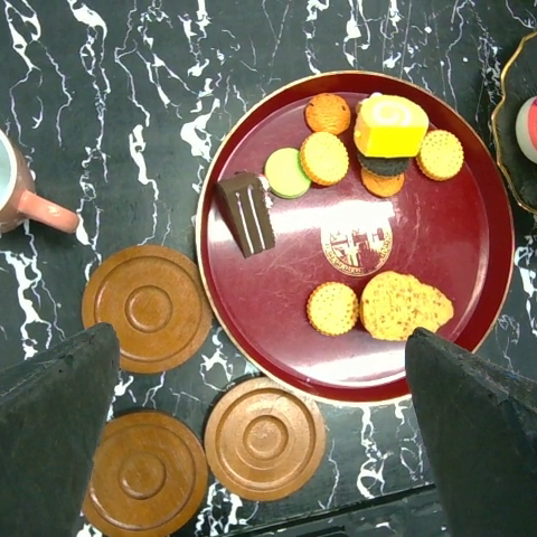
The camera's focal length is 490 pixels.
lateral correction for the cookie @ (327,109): Right.
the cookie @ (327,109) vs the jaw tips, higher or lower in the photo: Higher.
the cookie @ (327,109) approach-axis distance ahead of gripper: 13 inches.
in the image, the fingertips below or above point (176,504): Above.
